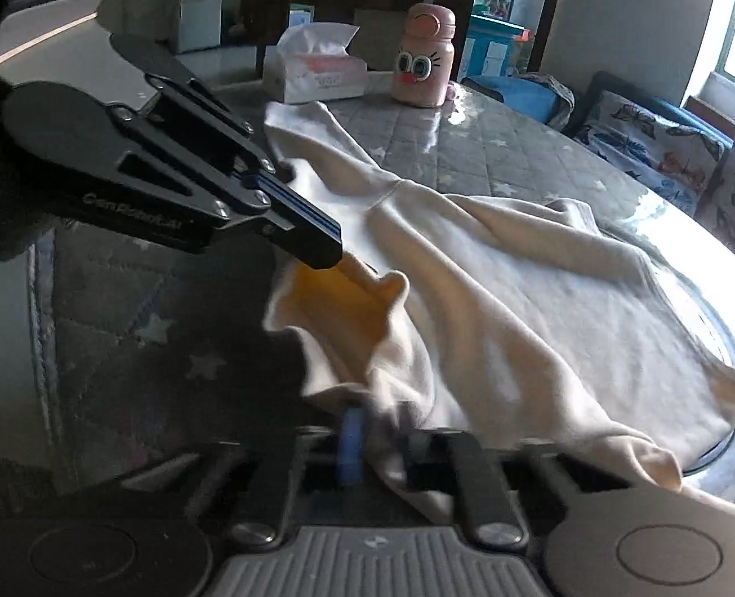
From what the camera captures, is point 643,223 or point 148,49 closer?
point 148,49

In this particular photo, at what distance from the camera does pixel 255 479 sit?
0.233 feet

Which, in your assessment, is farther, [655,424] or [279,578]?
[655,424]

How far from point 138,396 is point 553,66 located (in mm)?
2344

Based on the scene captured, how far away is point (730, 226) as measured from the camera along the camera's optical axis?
1165 millimetres

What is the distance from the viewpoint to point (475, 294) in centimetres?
22.6

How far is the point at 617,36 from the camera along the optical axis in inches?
58.01

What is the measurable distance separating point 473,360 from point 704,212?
173.0cm

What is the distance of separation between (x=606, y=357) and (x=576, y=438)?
130 millimetres

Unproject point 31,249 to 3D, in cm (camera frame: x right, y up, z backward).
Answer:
(-26.6, 4.1, -25.0)

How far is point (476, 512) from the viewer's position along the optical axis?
60 millimetres

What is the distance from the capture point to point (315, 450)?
91mm

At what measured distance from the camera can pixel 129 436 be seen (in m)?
0.170

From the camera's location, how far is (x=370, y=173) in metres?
0.328

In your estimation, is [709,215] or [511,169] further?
[709,215]

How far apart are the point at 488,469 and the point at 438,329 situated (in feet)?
0.484

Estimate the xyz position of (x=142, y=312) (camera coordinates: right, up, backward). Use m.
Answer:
(-0.135, -0.008, -0.225)

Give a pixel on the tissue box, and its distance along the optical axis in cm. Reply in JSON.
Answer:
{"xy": [317, 70], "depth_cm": 49.4}
